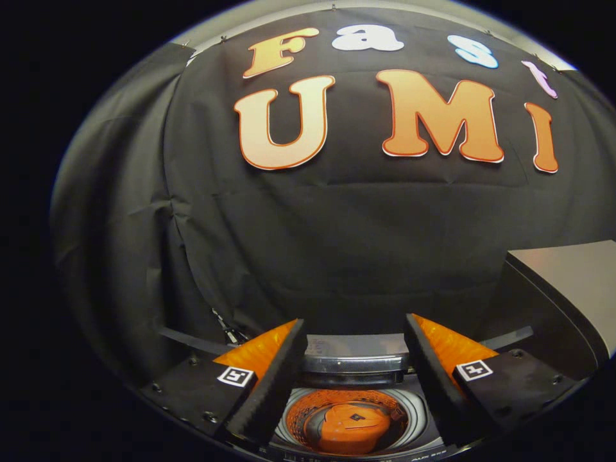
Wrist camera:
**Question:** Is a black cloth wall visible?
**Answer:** yes

